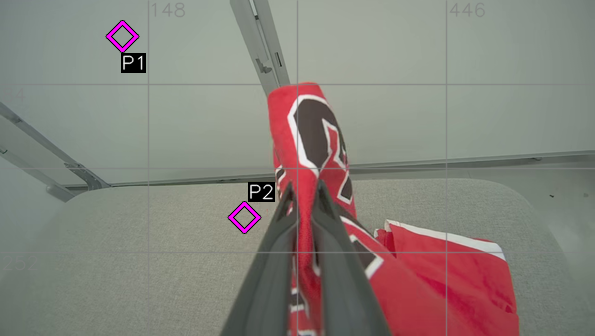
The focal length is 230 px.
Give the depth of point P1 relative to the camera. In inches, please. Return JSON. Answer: {"estimate_in": 20.1}
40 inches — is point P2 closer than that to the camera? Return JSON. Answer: {"estimate": true}
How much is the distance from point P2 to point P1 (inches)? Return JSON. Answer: {"estimate_in": 20.3}
